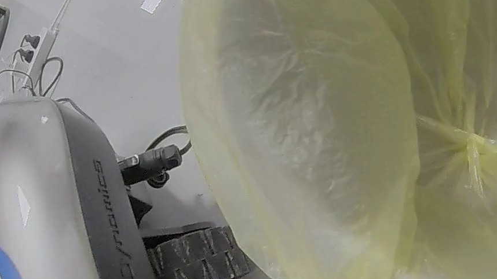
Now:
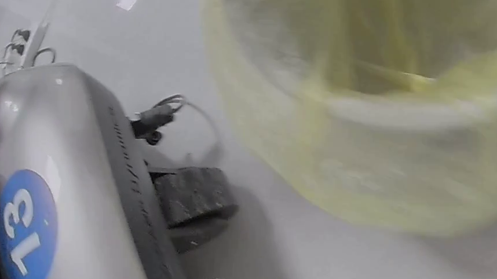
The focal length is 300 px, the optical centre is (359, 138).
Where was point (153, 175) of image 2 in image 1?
[149, 241]
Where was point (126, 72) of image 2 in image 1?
[137, 91]
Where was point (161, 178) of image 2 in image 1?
[162, 244]
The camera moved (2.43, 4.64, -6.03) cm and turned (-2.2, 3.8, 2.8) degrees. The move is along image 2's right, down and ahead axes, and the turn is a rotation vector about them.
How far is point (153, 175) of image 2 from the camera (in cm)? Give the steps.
Match in image 1: (149, 241)
Lens distortion: too large to triangulate
Depth: about 27.2 cm
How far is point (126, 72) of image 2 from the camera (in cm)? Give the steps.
Match in image 1: (137, 91)
Lens distortion: too large to triangulate
Depth: about 47.0 cm
